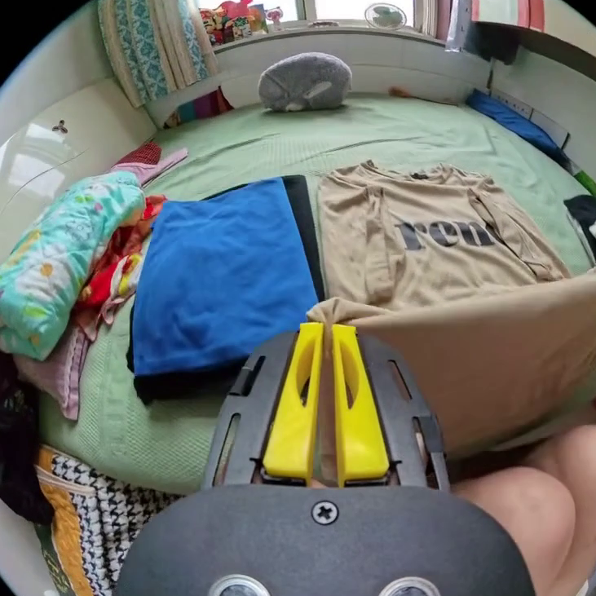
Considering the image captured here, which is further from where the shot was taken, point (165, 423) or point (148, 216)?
point (148, 216)

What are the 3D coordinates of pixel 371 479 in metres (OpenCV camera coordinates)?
(0.021, 0.053, 0.051)

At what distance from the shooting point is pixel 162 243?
1.101ft

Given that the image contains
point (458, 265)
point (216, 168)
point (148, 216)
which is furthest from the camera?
point (216, 168)

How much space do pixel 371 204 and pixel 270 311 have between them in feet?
0.952

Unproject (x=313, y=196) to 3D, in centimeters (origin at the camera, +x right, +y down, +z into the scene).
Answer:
(2.7, -20.6, 44.9)

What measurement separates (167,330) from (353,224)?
0.338 m

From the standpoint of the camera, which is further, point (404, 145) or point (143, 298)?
point (404, 145)

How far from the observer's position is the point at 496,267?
306 mm

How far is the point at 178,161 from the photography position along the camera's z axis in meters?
0.794

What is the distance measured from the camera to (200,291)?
11.84 inches

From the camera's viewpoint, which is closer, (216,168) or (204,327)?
(204,327)

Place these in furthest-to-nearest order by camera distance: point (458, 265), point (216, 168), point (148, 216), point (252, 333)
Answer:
point (216, 168) → point (148, 216) → point (458, 265) → point (252, 333)

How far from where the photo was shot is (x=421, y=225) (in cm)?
37.5

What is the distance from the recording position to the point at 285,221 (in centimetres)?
36.3

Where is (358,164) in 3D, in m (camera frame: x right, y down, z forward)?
(0.131, -0.323, 0.491)

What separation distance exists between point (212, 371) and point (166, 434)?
14.2 centimetres

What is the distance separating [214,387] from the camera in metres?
0.269

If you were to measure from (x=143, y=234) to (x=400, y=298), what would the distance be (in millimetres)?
612

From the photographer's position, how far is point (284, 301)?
28.2cm

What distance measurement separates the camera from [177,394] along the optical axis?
0.909 ft

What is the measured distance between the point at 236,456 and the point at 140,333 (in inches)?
11.29

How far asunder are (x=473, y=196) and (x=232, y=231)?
20.07 inches
